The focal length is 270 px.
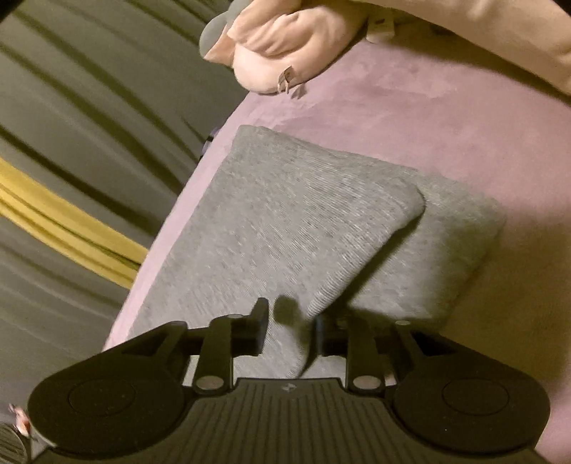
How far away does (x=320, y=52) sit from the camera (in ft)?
0.778

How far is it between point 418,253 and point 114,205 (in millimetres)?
1081

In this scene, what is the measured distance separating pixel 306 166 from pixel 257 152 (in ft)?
0.199

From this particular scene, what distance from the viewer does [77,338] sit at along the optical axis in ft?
2.997

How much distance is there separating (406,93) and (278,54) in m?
0.153

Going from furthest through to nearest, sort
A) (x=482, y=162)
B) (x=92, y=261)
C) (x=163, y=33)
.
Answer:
(x=92, y=261), (x=163, y=33), (x=482, y=162)

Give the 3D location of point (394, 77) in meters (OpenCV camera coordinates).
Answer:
(0.090, -0.138, 0.186)

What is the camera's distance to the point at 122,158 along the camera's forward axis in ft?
2.707

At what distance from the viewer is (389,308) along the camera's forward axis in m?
0.117

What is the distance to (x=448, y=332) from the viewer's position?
0.331ft

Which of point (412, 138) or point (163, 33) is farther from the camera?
point (163, 33)

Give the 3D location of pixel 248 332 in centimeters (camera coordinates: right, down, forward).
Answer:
(-1.5, 3.3, 8.8)

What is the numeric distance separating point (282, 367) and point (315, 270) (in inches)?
2.07

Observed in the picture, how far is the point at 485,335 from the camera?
0.289ft

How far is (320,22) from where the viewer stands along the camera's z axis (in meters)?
0.212

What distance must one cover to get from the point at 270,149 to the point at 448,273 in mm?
158

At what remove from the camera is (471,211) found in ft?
0.360

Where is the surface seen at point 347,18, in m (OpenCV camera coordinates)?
(0.063, -0.246, 0.217)

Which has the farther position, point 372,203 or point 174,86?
point 174,86

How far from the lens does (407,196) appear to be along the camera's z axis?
122 millimetres

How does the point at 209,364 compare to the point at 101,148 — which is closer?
the point at 209,364

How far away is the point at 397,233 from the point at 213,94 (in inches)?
41.04

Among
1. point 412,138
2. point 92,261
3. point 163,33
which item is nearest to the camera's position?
point 412,138
